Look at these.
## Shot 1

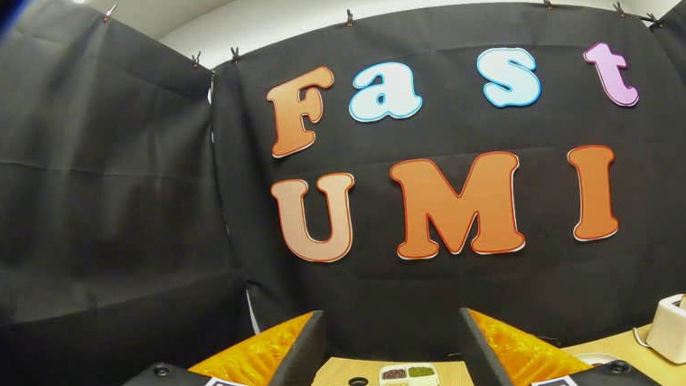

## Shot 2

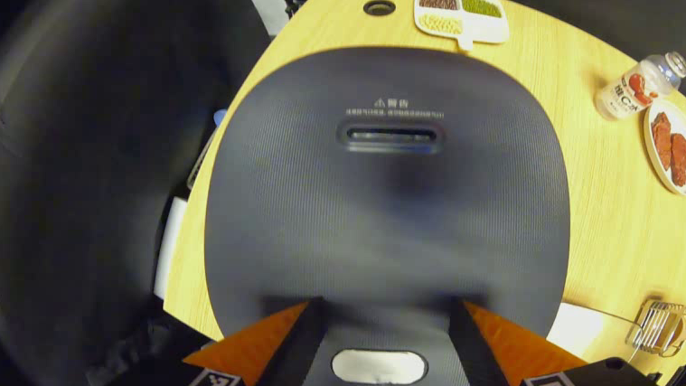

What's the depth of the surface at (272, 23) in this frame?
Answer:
39.8 inches.
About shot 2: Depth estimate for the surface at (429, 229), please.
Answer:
6.1 inches.
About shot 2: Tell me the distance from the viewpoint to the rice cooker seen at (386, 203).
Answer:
6.4 inches.
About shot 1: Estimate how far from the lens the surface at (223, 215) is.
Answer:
45.0 inches.
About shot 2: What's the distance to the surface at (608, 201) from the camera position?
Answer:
11.0 inches.
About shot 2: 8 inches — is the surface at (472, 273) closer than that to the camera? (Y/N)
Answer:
Y.
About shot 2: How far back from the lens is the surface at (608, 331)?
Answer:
9.1 inches.
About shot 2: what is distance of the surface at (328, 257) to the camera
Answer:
6.4 inches.
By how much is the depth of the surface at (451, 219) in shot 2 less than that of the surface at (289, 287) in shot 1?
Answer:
35.6 inches.
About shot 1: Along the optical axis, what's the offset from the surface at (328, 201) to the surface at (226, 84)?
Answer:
10.2 inches.
